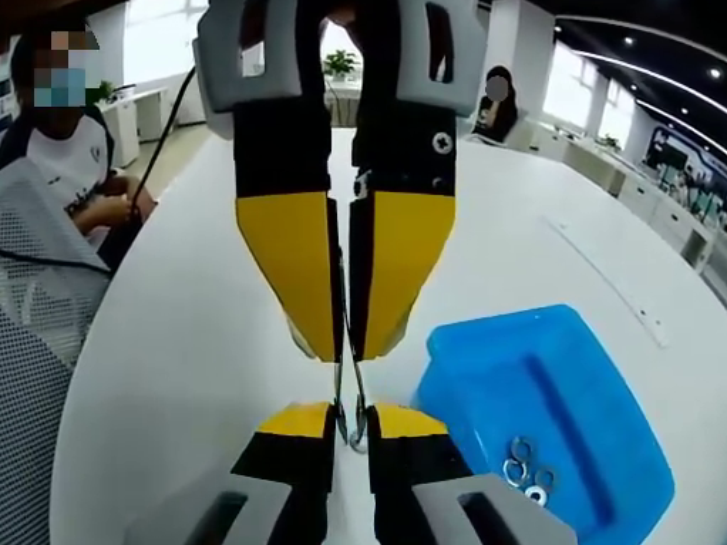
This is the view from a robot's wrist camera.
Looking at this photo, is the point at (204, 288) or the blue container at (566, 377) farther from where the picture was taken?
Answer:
point at (204, 288)
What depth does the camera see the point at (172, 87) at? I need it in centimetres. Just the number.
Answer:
310.4
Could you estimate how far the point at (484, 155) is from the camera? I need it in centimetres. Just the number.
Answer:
68.5
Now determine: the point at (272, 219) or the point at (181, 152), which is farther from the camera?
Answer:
point at (181, 152)
